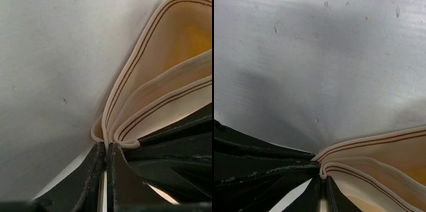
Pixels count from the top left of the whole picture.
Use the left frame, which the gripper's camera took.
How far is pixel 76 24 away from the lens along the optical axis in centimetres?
13.0

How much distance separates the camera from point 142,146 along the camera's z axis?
0.134 metres

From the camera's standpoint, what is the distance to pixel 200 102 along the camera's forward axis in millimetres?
155

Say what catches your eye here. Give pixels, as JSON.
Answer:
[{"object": "striped waistband", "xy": [192, 53]}]

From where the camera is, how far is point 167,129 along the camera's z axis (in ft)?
0.415

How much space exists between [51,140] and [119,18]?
0.257 ft

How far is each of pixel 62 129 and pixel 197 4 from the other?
123 mm

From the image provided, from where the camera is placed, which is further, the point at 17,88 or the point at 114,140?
the point at 114,140

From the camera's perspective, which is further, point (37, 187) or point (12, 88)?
point (37, 187)

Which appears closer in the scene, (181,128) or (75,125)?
(181,128)

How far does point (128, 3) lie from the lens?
0.152 metres

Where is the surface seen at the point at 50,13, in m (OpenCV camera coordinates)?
(-0.025, -0.041, 0.118)

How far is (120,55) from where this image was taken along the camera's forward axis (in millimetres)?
159

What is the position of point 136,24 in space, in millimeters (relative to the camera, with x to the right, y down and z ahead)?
(19, -51, 162)

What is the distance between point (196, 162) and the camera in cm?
10.4

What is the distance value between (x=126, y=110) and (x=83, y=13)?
0.061 m

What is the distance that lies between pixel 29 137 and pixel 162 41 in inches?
4.21

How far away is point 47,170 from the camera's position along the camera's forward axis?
0.461 ft
